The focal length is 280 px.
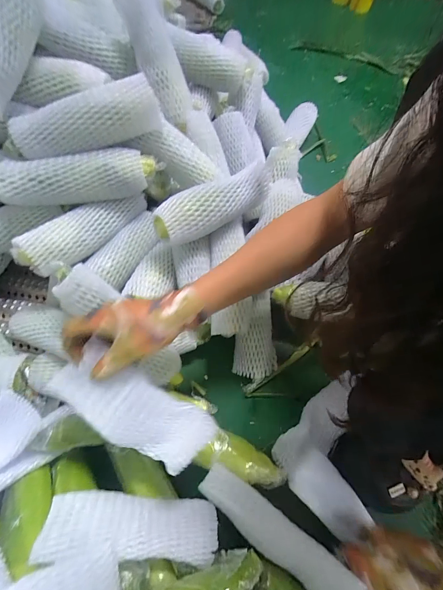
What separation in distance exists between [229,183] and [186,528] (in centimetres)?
48.4

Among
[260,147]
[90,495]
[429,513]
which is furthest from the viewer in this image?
[260,147]

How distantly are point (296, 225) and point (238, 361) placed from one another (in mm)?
264

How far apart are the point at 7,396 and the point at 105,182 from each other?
0.329m

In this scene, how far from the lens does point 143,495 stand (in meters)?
0.373

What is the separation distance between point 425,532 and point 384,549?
0.527 feet

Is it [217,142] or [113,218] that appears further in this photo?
[217,142]

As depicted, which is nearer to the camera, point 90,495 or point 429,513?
point 90,495

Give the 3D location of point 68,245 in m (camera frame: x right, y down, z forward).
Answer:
(-0.225, -0.073, 0.407)

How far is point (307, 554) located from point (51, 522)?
0.983ft

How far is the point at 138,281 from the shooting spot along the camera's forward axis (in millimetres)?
420

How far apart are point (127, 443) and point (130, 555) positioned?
0.116m

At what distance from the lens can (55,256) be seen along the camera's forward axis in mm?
394

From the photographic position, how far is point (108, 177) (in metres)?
0.413

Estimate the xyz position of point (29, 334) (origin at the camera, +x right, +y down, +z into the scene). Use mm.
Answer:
(-301, 62, 432)

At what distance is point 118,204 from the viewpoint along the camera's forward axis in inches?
18.14

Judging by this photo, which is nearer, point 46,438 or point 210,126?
point 46,438

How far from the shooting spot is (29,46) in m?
0.383

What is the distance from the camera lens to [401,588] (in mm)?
306

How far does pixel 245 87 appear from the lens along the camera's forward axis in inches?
22.30

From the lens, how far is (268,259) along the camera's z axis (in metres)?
0.320

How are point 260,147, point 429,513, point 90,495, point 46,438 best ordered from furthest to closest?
point 260,147 > point 429,513 > point 46,438 > point 90,495

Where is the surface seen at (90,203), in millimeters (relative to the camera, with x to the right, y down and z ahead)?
(-206, -144, 436)
